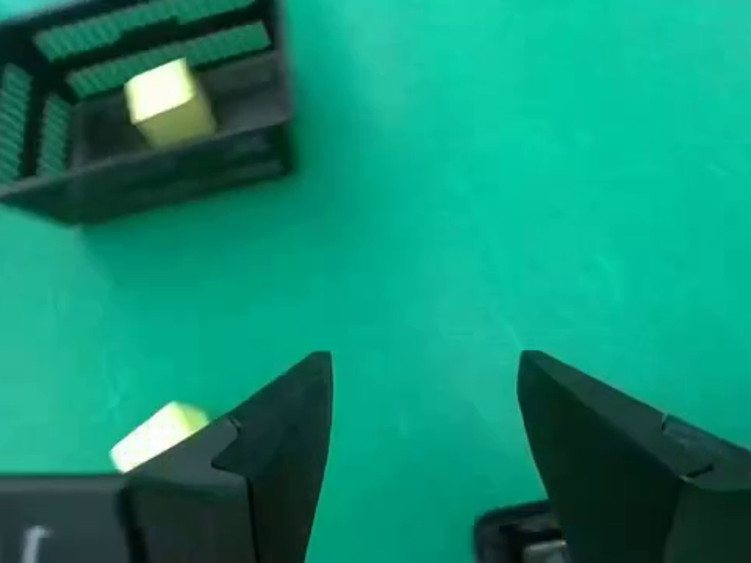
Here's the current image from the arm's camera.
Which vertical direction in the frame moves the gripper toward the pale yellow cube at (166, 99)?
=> Up.
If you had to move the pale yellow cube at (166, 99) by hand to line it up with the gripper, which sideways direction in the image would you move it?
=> Right.
